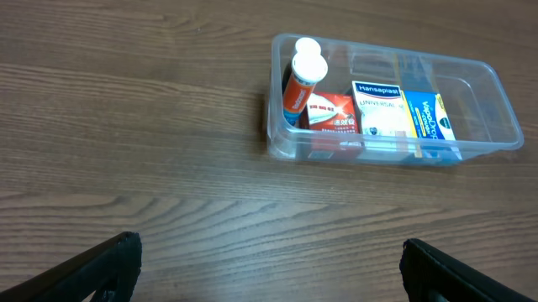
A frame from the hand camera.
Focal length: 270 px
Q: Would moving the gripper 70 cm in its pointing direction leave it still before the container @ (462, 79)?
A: No.
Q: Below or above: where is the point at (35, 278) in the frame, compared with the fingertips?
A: In the frame, the point at (35, 278) is below the fingertips.
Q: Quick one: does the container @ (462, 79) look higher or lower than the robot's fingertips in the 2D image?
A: The container @ (462, 79) is higher in the 2D image.
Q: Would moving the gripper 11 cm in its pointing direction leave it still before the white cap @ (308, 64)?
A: Yes.
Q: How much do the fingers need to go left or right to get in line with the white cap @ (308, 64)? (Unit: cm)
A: From here, 3.7 cm right.
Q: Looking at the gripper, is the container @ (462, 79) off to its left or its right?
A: Right, I think.
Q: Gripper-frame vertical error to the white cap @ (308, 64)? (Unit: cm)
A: Go 3.4 cm up.
